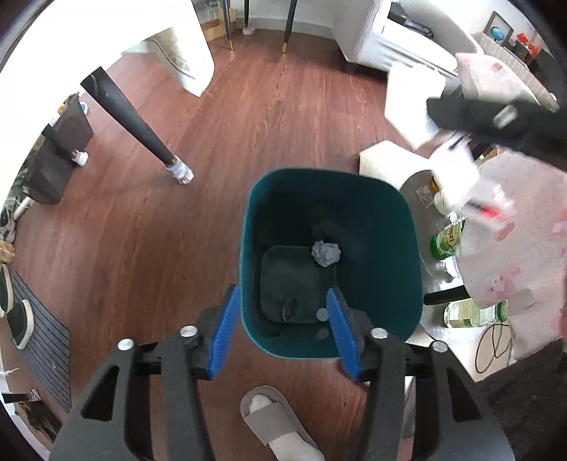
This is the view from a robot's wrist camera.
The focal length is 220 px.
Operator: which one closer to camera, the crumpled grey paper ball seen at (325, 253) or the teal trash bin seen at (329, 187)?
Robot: the teal trash bin
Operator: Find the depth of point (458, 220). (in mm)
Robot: approximately 455 mm
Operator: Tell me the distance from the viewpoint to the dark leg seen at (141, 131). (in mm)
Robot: approximately 330 mm
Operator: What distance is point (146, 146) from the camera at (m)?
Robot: approximately 0.38 m
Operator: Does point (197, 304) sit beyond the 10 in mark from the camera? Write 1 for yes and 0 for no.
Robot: 1
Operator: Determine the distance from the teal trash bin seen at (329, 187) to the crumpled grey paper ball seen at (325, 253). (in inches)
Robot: approximately 8 in
